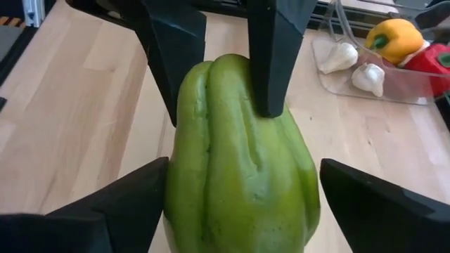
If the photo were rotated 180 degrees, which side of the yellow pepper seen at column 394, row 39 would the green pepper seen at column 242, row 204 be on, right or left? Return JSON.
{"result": "right"}

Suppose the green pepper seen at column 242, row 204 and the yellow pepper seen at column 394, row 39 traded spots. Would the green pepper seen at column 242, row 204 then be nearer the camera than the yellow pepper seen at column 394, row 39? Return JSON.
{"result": "no"}

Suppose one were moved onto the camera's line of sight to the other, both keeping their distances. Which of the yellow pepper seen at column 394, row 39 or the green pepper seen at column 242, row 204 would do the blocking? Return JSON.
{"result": "the green pepper"}

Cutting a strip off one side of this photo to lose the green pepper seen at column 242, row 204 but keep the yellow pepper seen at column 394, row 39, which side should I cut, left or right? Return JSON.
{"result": "left"}

